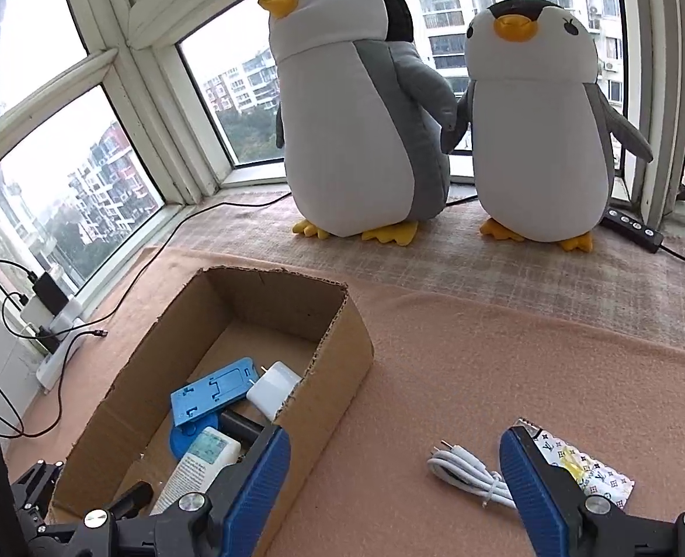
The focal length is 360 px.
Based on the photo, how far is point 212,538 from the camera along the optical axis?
61 millimetres

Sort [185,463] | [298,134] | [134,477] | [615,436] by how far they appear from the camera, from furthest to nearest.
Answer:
[298,134] → [134,477] → [185,463] → [615,436]

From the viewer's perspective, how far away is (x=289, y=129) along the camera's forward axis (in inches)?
13.48

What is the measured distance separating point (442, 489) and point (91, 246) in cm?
68.0

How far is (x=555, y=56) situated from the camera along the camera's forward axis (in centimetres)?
18.1

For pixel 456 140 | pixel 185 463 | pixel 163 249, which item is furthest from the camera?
pixel 163 249

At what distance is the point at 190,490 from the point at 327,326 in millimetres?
146

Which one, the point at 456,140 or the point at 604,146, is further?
the point at 456,140

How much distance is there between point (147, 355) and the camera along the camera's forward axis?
26.5cm

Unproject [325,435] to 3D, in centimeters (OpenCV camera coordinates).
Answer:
(-1.2, 9.4, 20.4)

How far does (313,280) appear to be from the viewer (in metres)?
0.233

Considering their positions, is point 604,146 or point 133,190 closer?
point 604,146

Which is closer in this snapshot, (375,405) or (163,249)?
(375,405)

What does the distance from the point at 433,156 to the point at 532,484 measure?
0.294 metres

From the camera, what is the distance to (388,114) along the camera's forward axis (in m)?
0.287

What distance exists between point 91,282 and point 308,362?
528 mm

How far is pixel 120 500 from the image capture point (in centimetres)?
18.8

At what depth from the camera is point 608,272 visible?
0.779ft

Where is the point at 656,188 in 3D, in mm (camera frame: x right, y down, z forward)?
(275, -98, 228)

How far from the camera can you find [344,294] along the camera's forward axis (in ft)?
0.710

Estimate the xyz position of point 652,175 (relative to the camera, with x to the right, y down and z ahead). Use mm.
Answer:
(271, -110, 228)

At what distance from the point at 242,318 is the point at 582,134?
0.323m

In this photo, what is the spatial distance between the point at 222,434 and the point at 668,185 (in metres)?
0.434
